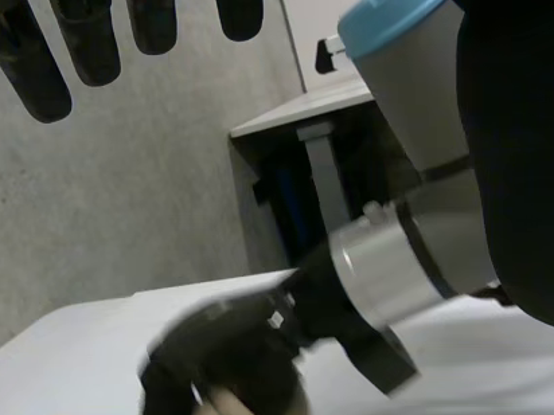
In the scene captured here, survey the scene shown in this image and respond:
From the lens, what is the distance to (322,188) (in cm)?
174.9

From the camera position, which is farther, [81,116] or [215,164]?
[215,164]

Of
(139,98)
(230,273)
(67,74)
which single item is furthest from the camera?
(230,273)

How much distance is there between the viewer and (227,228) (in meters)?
1.664

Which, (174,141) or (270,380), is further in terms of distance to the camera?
(174,141)

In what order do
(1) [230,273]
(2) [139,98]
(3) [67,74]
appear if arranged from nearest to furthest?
(3) [67,74], (2) [139,98], (1) [230,273]

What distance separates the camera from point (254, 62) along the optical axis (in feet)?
7.148

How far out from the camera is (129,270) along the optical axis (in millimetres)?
1154

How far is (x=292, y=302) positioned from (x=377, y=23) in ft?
0.516

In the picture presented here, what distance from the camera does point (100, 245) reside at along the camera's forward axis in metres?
1.074

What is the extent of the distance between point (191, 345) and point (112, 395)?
1.004ft

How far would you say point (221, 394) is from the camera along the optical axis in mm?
289

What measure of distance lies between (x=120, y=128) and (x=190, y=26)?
1.973ft

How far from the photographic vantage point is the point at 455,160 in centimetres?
29.1

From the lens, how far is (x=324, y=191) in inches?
68.77

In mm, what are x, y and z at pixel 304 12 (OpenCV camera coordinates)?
(131, -945, 2625)

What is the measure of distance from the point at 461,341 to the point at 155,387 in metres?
0.289

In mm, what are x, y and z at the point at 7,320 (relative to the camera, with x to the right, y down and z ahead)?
(-437, 183, 825)

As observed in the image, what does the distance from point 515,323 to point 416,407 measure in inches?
5.47

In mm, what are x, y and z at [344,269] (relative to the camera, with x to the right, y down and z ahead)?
(37, 34, 288)

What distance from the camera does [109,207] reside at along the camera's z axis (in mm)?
1131

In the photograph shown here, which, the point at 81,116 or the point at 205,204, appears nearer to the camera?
the point at 81,116

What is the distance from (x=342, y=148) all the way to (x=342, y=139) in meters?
0.031
